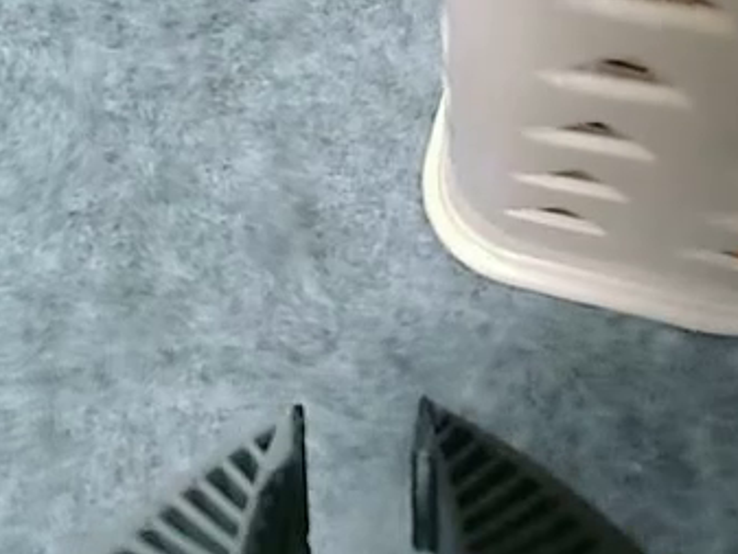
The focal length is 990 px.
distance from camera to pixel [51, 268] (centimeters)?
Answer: 15.6 centimeters, roughly.
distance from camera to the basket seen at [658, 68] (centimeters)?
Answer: 8.6 centimeters, roughly.
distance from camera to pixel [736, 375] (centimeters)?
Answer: 15.2 centimeters, roughly.
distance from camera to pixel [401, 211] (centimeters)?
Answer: 15.7 centimeters, roughly.
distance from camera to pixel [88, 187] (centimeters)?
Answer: 15.8 centimeters, roughly.
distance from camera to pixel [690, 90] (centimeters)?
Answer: 8.7 centimeters, roughly.
